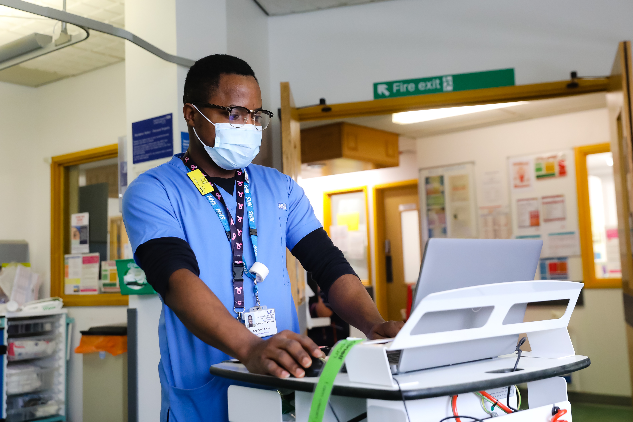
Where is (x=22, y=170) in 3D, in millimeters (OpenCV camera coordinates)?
(-2647, -363, 4762)

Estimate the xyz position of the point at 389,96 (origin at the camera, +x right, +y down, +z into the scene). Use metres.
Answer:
(0.49, -0.77, 3.55)

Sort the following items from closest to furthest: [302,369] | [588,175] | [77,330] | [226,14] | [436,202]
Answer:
1. [302,369]
2. [226,14]
3. [77,330]
4. [588,175]
5. [436,202]

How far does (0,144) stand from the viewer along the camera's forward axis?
15.2ft

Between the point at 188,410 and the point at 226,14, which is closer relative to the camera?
the point at 188,410

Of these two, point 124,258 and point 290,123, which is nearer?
point 290,123

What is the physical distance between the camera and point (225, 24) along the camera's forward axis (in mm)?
3123

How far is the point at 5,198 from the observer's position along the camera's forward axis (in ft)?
15.2

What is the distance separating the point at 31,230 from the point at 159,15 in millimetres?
2816

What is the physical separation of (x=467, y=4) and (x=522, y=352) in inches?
119

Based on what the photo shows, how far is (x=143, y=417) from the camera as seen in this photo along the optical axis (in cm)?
281

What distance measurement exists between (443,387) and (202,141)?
906 mm

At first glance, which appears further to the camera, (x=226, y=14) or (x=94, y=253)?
(x=94, y=253)

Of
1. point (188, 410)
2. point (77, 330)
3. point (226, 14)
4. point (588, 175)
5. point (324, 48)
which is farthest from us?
point (588, 175)

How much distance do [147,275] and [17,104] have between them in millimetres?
4540

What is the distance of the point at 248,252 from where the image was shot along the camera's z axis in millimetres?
1226

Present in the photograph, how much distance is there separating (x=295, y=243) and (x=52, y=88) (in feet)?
14.2

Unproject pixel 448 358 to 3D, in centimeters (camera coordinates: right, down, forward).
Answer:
(21, 23, 83)

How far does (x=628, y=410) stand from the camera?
181 inches

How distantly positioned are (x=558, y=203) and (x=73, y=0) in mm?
4643

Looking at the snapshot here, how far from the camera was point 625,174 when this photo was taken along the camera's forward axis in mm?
2814

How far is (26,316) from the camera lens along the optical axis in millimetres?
4051

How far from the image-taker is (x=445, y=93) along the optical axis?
3445 millimetres
